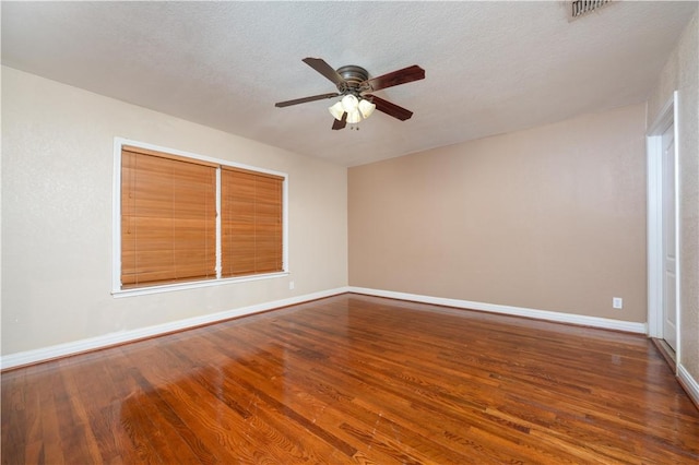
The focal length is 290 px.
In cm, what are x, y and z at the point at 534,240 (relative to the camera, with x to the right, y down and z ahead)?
(256, 11, 404)

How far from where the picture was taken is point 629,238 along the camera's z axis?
3.42 meters

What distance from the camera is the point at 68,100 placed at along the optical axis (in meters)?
2.93

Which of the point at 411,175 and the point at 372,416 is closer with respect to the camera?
the point at 372,416

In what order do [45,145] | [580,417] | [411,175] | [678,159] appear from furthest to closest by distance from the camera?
[411,175], [45,145], [678,159], [580,417]

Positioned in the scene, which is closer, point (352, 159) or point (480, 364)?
point (480, 364)

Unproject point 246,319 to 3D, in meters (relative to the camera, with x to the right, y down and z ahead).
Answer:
(-1.47, 1.24, 4.16)

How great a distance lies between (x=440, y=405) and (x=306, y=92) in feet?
9.89

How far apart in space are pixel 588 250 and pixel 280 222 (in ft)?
14.4

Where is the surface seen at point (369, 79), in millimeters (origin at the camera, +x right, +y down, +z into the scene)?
(175, -1326, 2525)

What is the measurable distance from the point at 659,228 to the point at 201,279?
540 centimetres

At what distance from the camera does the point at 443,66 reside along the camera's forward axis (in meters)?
2.58

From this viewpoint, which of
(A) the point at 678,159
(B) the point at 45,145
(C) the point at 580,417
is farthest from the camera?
(B) the point at 45,145

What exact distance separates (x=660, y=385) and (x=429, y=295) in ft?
9.71

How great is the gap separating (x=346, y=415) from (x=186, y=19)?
289 cm

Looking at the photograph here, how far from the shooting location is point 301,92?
301 cm

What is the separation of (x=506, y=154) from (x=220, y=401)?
4.55 metres

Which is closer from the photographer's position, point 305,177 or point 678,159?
point 678,159

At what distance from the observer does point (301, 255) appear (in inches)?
207

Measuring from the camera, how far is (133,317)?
3297 mm

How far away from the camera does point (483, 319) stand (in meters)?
4.04

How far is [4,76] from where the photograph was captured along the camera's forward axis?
260cm

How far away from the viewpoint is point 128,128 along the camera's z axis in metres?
3.30
